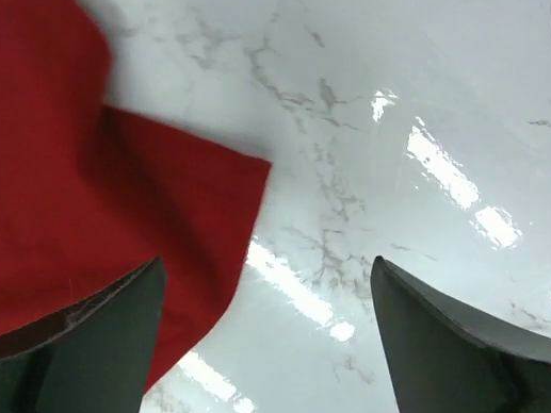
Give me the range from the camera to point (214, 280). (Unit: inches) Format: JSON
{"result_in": 7.7}
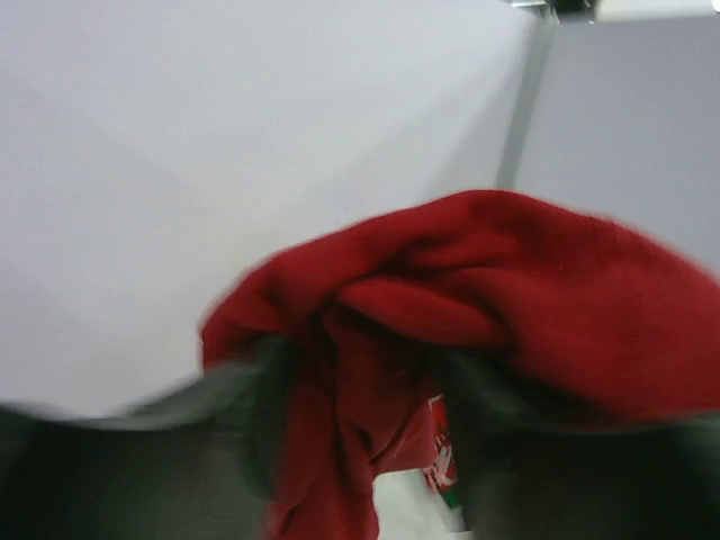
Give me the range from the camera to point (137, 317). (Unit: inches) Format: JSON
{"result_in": 24.0}
